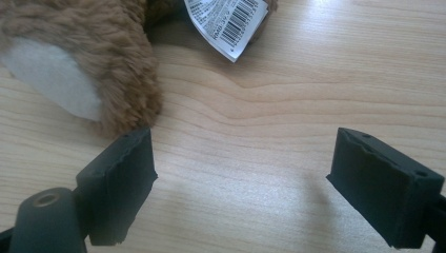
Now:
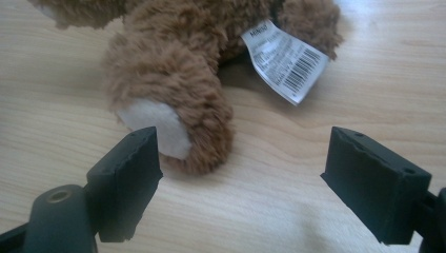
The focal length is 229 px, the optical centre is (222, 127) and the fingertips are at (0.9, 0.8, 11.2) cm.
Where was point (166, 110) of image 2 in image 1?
[59, 54]
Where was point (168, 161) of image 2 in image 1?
[83, 124]
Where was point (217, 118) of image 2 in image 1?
[131, 69]
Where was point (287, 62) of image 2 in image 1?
[225, 12]
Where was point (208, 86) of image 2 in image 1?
[118, 29]
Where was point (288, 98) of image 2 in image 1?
[226, 54]
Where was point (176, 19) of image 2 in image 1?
out of view
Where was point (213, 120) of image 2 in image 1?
[125, 71]
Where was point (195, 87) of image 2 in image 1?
[97, 27]
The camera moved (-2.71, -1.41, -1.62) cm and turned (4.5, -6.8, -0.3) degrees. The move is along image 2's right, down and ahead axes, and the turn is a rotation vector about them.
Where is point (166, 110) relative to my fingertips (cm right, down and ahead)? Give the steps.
In image 1: (59, 54)
Lens distortion: small
Without the rotation = (59, 54) rotated by (-4.5, 6.8, 0.3) degrees = (100, 77)
Parallax in x = 100 - 166 = -66 px
Pixels from centre = 100 - 222 = -122 px
Depth = (focal length · move right - pixels from centre · move ahead) / parallax = (229 · (-2.71) - (-122) · (-1.62)) / (-66) = (-620.59 - 197.64) / (-66) = -818.23 / (-66) = 12.4 cm
Right of the camera = (x - centre x) · depth / focal length = (166 - 222) · 12.4 / 229 = -3.0 cm
Down from the camera = (y - centre y) · depth / focal length = (110 - 127) · 12.4 / 229 = -0.9 cm
Offset = (right, down, depth) - fingertips = (-3.0, -0.9, 12.4) - (0.9, 0.8, 11.2) = (-3.9, -1.7, 1.2) cm
Between the fingers? no
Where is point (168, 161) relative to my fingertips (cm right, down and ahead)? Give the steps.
In image 1: (83, 124)
Lens distortion: small
Without the rotation = (83, 124) rotated by (-4.5, 6.8, 0.3) degrees = (118, 141)
Parallax in x = 118 - 168 = -50 px
Pixels from centre = 118 - 222 = -104 px
Depth = (focal length · move right - pixels from centre · move ahead) / parallax = (229 · (-2.71) - (-104) · (-1.62)) / (-50) = (-620.59 - 168.48) / (-50) = -789.07 / (-50) = 15.8 cm
Right of the camera = (x - centre x) · depth / focal length = (168 - 222) · 15.8 / 229 = -3.7 cm
Down from the camera = (y - centre y) · depth / focal length = (161 - 127) · 15.8 / 229 = 2.3 cm
Offset = (right, down, depth) - fingertips = (-3.7, 2.3, 15.8) - (0.9, 0.8, 11.2) = (-4.6, 1.5, 4.6) cm
Between the fingers? no
